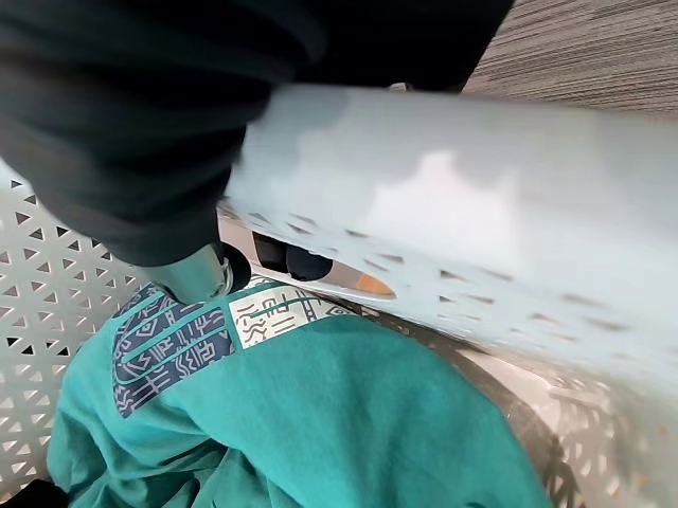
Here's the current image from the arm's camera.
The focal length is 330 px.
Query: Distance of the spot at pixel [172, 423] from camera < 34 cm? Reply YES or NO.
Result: YES
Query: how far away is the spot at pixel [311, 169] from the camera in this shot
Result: 5.7 cm
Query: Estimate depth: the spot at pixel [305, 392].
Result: 13.4 cm
